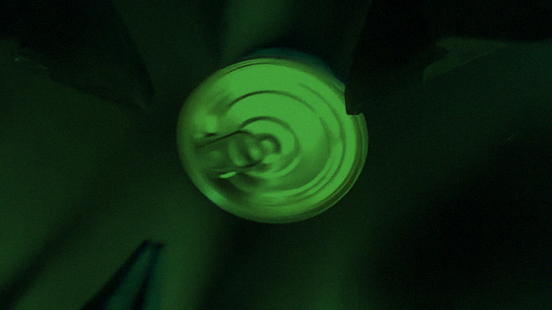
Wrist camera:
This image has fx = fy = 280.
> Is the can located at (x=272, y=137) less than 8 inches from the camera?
yep
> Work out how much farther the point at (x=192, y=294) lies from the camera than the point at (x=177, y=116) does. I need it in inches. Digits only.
3.6
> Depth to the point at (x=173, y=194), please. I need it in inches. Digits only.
8.1
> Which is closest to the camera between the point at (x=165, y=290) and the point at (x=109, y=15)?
point at (x=109, y=15)
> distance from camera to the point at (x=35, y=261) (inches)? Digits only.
10.5
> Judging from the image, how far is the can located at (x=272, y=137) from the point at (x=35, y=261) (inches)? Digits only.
11.4
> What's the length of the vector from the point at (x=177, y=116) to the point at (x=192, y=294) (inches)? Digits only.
7.2
